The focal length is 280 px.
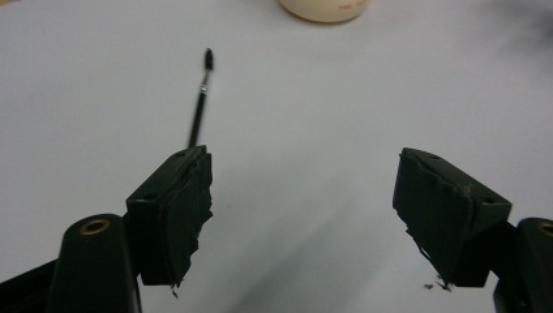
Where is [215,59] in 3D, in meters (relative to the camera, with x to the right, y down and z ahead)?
(-0.055, -0.088, 0.255)

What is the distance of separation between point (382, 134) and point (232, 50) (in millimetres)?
154

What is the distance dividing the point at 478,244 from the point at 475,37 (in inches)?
11.88

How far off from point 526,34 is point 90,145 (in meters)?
0.42

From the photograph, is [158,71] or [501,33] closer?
[158,71]

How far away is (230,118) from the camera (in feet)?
0.72

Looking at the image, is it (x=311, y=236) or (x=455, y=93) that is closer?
(x=311, y=236)

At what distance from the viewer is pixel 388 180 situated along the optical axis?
0.20 meters

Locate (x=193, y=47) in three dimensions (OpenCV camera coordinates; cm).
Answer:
(-7.7, -10.2, 26.3)

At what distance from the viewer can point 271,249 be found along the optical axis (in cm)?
16.9

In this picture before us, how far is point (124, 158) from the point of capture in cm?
19.8

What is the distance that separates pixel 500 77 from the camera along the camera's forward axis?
0.26 metres

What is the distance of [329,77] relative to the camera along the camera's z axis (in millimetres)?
247

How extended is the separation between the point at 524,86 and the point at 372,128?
15.7 centimetres

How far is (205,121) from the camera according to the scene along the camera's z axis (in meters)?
0.22

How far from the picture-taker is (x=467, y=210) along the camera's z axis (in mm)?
70

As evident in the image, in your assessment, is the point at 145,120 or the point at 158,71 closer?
the point at 145,120
